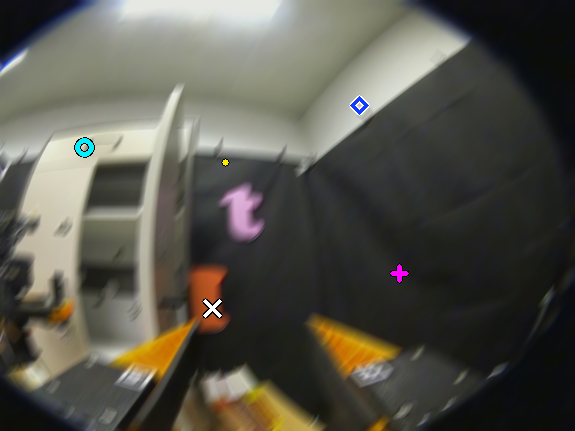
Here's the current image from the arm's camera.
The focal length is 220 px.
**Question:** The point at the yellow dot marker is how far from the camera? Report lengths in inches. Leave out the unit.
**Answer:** 17.6

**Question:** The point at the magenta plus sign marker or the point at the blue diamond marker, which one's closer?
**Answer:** point at the magenta plus sign marker

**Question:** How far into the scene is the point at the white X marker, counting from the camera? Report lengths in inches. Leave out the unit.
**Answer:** 11.9

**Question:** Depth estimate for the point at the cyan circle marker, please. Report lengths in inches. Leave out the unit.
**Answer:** 5.7

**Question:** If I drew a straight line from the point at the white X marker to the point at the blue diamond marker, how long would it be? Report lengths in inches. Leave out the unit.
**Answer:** 30.1

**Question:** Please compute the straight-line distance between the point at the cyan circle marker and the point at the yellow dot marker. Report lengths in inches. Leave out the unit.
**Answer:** 12.5

